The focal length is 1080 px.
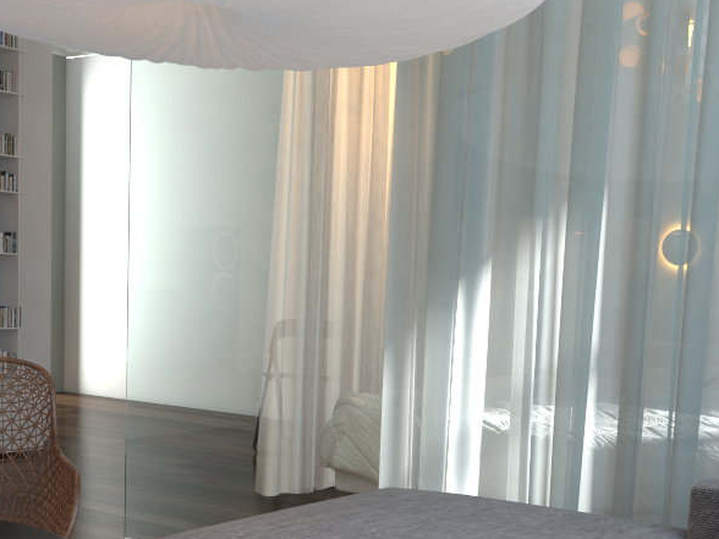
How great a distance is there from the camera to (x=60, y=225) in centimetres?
927

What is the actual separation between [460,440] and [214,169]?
4.27ft

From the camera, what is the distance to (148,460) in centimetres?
392

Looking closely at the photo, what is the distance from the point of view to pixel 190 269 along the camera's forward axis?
382 centimetres

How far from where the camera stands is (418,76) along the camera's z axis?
3.28m

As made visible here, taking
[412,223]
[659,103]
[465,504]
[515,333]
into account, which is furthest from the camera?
[412,223]

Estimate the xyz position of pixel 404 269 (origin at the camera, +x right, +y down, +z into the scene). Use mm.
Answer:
(135, 1, 3286)

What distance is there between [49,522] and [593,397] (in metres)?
1.57

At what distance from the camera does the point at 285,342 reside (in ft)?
11.7

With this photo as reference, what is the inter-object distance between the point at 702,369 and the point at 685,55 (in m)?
0.80

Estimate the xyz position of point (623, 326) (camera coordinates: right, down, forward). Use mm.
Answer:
(703, 151, 2860)

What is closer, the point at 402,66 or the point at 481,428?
the point at 481,428

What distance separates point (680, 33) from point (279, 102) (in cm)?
133

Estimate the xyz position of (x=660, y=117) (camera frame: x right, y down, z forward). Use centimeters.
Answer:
(78, -39, 283)

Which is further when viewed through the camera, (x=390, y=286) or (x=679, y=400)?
(x=390, y=286)

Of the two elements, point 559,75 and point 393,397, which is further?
point 393,397

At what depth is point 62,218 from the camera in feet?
30.5

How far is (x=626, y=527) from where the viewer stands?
2.42 metres

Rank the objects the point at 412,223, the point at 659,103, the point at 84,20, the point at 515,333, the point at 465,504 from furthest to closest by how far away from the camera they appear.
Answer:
the point at 412,223, the point at 515,333, the point at 659,103, the point at 465,504, the point at 84,20

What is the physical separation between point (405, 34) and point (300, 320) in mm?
1504

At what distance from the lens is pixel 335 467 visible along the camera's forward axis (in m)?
3.41

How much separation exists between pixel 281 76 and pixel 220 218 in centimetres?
52

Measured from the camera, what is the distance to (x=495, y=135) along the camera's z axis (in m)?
3.12
